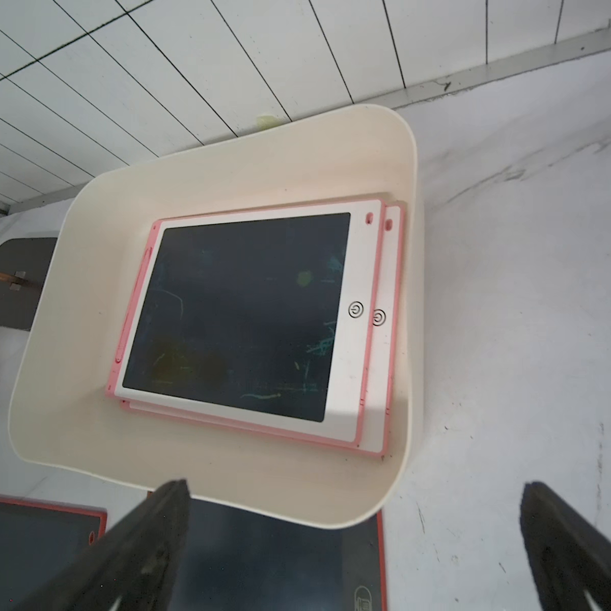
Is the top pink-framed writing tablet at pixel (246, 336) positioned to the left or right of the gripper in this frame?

Left, no doubt.

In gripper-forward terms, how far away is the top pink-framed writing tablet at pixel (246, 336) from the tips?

Around 19.7 cm forward.

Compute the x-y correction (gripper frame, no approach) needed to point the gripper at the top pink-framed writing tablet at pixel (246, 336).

Go 9.7 cm left and 7.1 cm down.

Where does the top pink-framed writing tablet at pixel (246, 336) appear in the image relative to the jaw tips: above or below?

In the image, the top pink-framed writing tablet at pixel (246, 336) is above the jaw tips.

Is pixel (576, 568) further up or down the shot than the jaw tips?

Pixel (576, 568) is further down in the shot.

